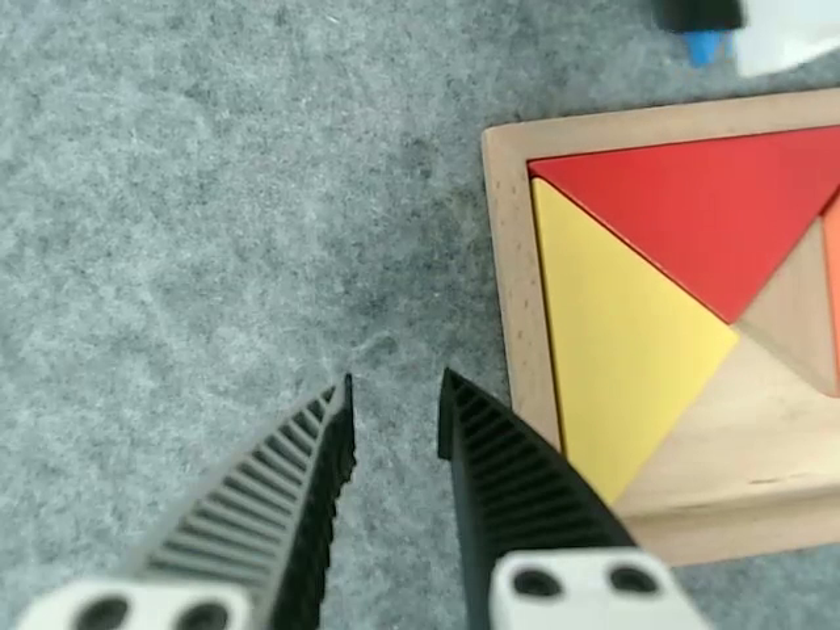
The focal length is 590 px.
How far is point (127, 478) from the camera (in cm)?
16.1
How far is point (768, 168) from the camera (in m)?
0.16
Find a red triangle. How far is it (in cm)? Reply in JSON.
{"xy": [696, 198], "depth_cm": 15.7}
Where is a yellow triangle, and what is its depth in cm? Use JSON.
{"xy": [617, 341], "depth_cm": 15.5}
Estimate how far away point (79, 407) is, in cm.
16.0
